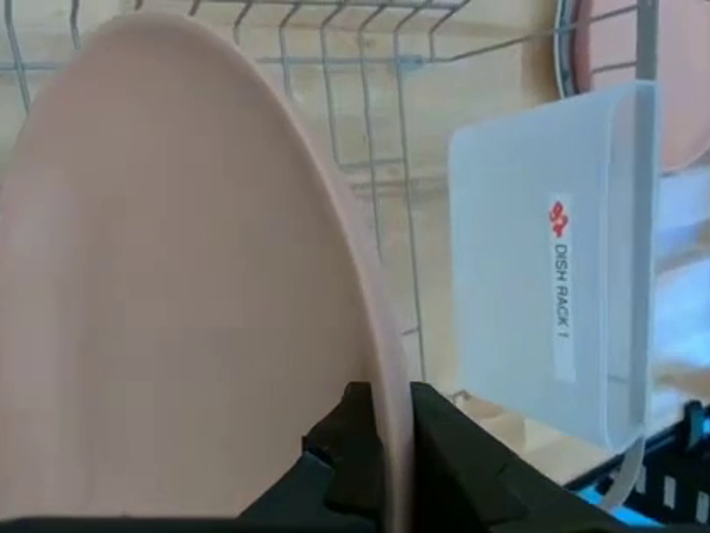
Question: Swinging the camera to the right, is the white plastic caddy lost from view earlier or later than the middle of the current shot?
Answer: later

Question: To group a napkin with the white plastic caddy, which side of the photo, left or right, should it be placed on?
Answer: right

